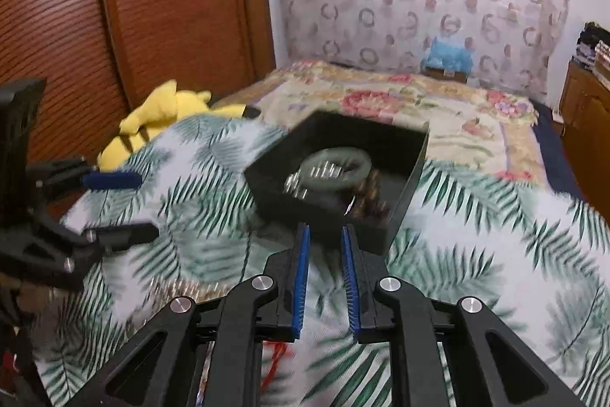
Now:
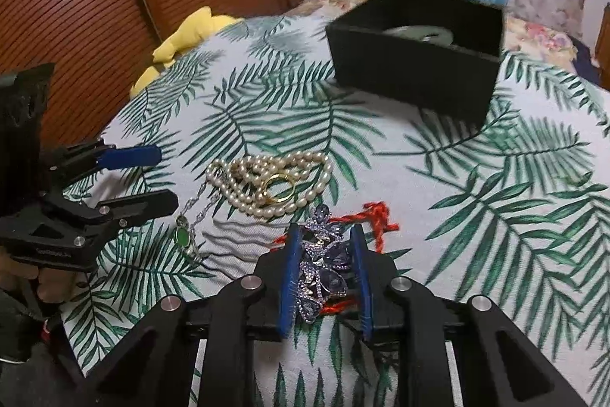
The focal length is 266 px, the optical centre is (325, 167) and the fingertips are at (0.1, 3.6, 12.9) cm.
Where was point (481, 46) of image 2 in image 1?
[400, 169]
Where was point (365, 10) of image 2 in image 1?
[289, 143]
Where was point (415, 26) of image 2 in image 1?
[339, 148]
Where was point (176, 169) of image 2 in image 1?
[127, 277]
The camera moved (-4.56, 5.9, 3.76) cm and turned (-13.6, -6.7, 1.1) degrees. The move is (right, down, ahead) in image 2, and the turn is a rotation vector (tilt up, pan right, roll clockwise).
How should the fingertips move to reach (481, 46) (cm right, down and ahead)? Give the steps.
In image 1: (400, 169)
Lens distortion: too large to triangulate
Depth by eye ≈ 21.4 cm
Right of the camera ≈ 15.7 cm
Down from the camera ≈ -12.2 cm
From the fingertips = (right, down, depth) − fingertips = (15.7, -12.2, 21.4) − (0.1, 3.6, 12.9) = (15.6, -15.8, 8.5) cm
Would the fingertips close on that exact spot? no
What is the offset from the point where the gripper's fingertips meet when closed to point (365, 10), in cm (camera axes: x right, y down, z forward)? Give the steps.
In image 1: (289, 143)
Lens distortion: too large to triangulate
Depth by eye ≈ 21.3 cm
Right of the camera ≈ 3.7 cm
Down from the camera ≈ -14.5 cm
From the fingertips = (right, down, depth) − fingertips = (3.7, -14.5, 21.3) − (0.1, 3.6, 12.9) = (3.6, -18.1, 8.4) cm
Would the fingertips close on that exact spot? no
